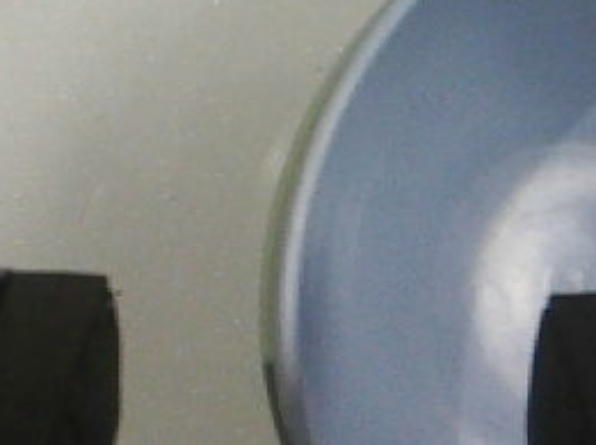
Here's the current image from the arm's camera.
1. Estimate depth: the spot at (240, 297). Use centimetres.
23.1 centimetres
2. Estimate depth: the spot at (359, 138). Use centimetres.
18.5 centimetres
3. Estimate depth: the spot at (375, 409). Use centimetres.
19.2 centimetres
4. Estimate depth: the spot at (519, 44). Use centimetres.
19.8 centimetres
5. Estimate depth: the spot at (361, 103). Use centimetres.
18.0 centimetres
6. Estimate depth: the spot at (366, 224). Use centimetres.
19.6 centimetres
